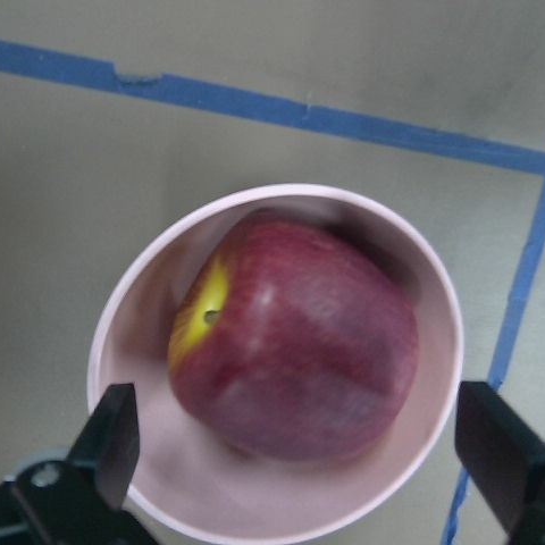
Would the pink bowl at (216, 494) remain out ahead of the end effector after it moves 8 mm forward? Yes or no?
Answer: Yes.
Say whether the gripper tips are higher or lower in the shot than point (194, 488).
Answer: Higher.
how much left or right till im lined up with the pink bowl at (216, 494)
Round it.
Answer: Left by 3 cm.
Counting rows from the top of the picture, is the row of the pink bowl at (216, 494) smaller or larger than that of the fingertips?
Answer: Larger.
